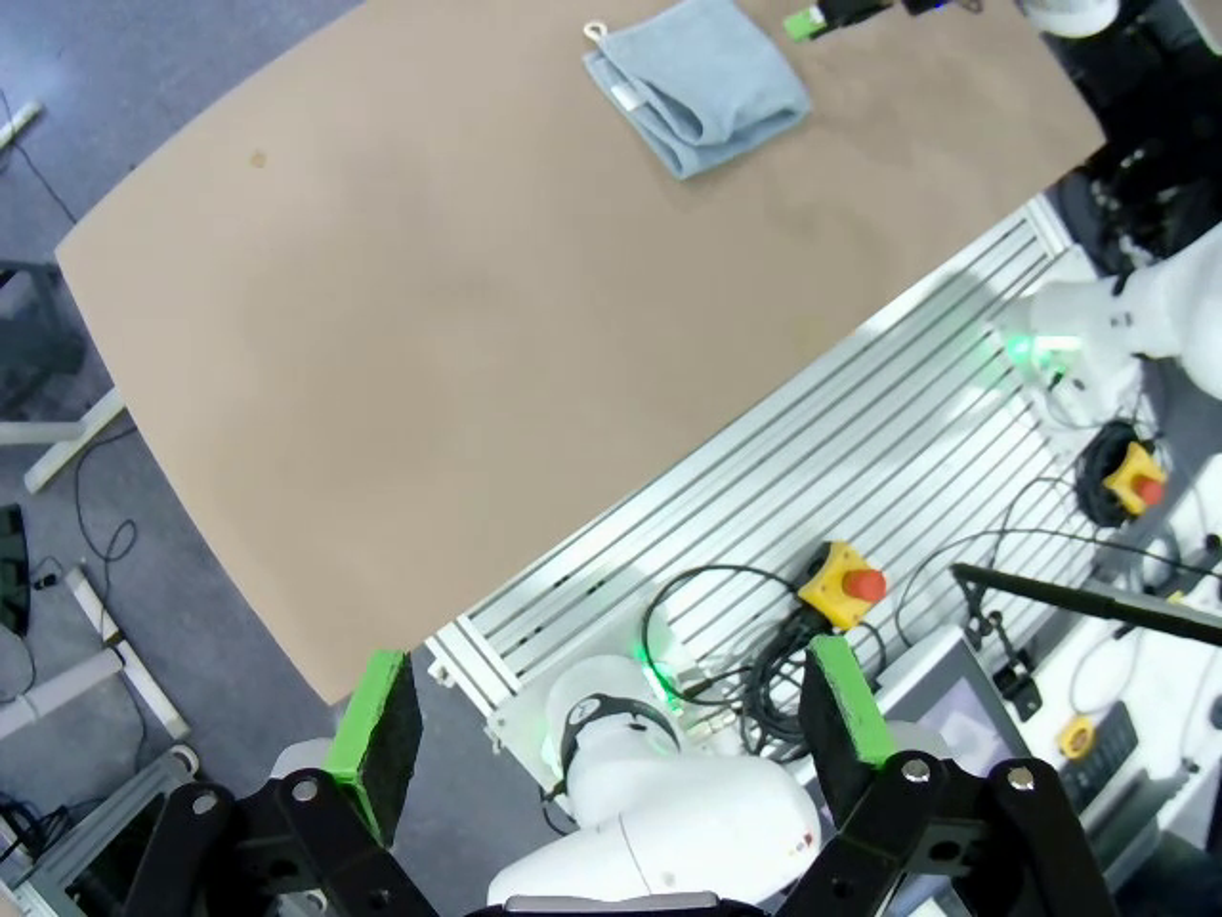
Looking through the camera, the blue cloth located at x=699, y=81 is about 0.64 m away.
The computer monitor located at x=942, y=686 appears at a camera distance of 0.79 m.
